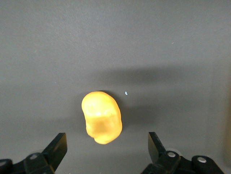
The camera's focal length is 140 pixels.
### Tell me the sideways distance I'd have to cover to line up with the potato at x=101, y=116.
Left by 1.3cm.

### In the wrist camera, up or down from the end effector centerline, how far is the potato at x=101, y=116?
Up by 1.4cm.

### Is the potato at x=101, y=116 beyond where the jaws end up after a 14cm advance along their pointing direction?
No.

